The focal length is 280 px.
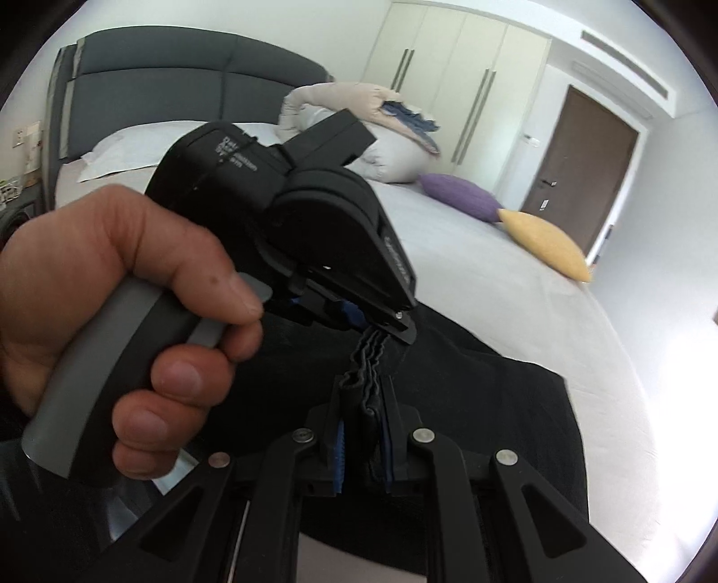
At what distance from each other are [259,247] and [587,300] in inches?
39.18

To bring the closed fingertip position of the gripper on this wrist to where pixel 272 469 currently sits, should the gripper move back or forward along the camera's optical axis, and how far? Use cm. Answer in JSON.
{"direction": "back", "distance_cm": 6.7}

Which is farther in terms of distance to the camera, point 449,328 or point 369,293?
point 449,328

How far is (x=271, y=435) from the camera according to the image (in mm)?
163

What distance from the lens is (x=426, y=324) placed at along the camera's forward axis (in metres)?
0.307

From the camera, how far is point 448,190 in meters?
1.032

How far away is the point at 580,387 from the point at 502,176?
3047mm

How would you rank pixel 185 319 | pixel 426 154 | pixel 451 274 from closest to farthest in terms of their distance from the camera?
pixel 185 319, pixel 451 274, pixel 426 154

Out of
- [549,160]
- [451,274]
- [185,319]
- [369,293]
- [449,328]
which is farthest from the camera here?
[549,160]

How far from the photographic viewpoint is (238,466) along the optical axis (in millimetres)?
68

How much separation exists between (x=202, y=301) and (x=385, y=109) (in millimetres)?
1151

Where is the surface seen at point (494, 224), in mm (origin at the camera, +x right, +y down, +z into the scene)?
(583, -375, 1056)

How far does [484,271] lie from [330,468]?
0.556 metres

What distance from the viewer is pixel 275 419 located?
17.4 cm

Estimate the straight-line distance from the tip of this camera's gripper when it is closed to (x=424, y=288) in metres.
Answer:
0.290

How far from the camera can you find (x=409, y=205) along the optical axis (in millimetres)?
818

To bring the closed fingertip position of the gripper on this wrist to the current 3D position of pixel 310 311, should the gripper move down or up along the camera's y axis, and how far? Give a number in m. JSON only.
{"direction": "up", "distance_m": 0.036}

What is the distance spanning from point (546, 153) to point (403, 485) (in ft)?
11.099

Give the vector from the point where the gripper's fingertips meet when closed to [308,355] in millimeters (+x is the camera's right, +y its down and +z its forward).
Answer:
(-45, 1, 96)

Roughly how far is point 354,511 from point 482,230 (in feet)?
3.094

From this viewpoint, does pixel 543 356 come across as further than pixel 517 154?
No

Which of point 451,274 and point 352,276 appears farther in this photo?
point 451,274

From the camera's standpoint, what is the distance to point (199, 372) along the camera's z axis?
0.083 metres

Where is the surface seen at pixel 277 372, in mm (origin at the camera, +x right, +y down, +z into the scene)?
(-65, 48, 203)

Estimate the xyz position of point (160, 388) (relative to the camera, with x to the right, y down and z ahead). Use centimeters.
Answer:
(-6.9, 2.7, 7.5)

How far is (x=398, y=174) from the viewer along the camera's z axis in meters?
1.023

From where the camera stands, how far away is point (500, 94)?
1999mm
